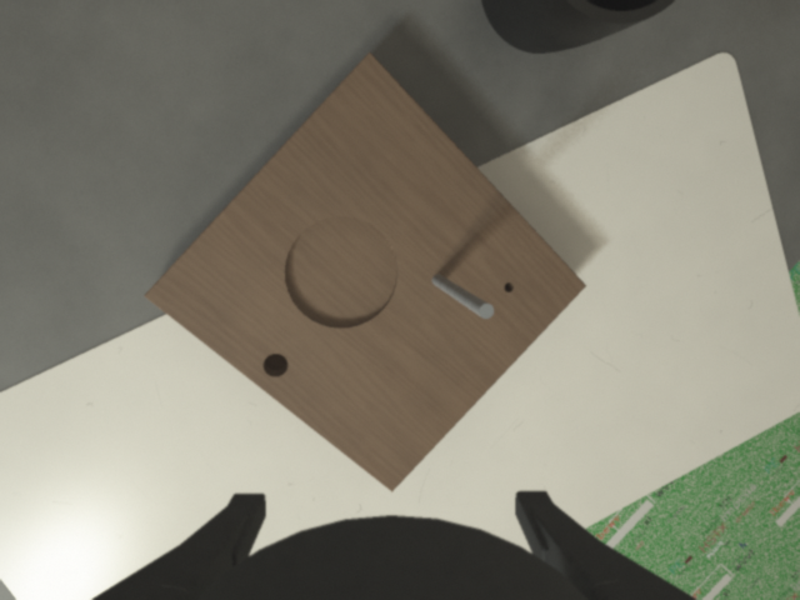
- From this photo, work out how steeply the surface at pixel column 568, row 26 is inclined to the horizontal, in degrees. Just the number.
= 89
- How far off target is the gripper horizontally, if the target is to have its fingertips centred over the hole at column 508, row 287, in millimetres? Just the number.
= 86
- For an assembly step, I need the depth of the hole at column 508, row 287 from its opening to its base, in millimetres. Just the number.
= 7
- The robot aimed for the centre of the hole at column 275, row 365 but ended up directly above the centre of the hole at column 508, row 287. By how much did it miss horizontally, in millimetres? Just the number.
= 116
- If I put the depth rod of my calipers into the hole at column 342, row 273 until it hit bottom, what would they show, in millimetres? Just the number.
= 4
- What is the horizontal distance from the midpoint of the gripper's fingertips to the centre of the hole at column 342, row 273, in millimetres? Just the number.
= 43
